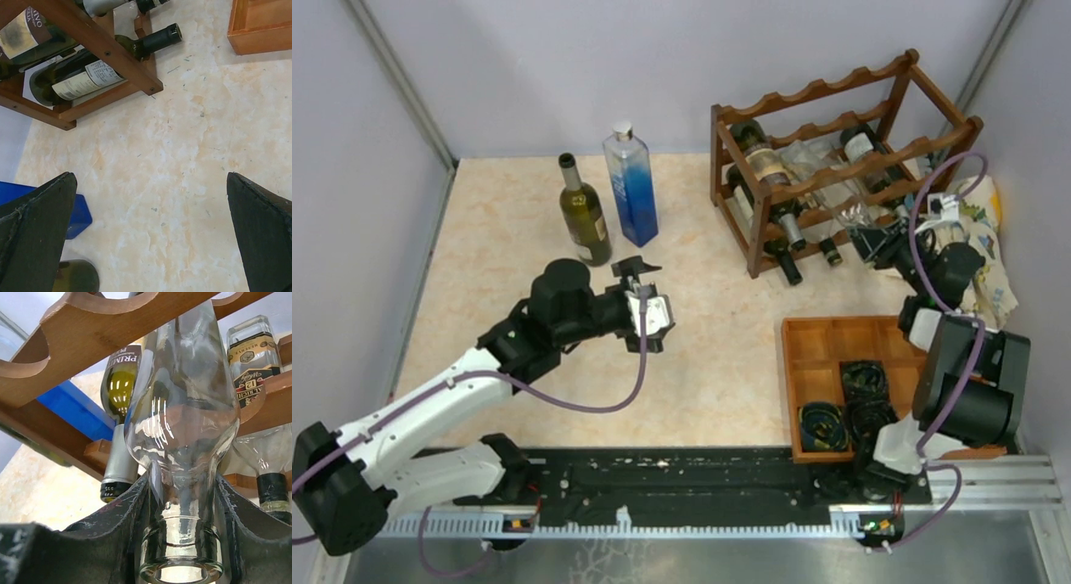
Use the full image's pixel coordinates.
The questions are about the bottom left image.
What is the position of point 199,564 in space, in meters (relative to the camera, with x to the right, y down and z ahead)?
(0.019, 0.045, 0.091)

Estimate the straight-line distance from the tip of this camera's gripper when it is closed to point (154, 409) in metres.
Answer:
0.050

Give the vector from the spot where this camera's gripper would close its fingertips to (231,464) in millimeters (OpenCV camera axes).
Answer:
(78, 10, 147)

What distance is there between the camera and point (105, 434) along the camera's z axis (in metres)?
0.545

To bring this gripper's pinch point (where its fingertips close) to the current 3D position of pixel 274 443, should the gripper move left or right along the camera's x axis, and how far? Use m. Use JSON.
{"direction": "right", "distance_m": 0.109}

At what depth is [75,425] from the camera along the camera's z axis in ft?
1.717

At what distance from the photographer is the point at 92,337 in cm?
16.1

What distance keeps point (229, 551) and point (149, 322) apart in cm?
12.2

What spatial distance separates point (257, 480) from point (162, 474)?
184mm

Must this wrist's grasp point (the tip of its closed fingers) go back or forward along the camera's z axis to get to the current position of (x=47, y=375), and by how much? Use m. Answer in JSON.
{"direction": "forward", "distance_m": 0.047}

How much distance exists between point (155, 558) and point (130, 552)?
13 millimetres

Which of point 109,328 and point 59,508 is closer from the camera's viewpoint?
point 109,328

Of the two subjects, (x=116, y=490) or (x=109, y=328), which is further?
(x=116, y=490)

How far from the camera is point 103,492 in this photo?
0.735ft

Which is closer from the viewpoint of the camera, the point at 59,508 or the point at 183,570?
the point at 183,570

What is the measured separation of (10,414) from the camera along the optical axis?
0.232 meters

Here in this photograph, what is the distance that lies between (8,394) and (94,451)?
87mm

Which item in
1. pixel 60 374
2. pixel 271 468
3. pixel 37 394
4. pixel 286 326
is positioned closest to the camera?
pixel 60 374

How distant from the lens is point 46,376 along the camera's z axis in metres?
0.195

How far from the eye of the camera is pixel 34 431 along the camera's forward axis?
246 mm

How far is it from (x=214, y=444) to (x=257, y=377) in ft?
0.695

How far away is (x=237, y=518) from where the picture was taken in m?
0.079

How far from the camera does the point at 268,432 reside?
0.250m

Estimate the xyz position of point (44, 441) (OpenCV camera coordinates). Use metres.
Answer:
(-0.089, 0.004, 0.254)

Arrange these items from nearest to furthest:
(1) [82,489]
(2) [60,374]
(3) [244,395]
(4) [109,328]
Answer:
1. (4) [109,328]
2. (2) [60,374]
3. (3) [244,395]
4. (1) [82,489]

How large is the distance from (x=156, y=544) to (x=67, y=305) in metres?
0.128

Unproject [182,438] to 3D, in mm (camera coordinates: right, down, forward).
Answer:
(15, 0, 110)
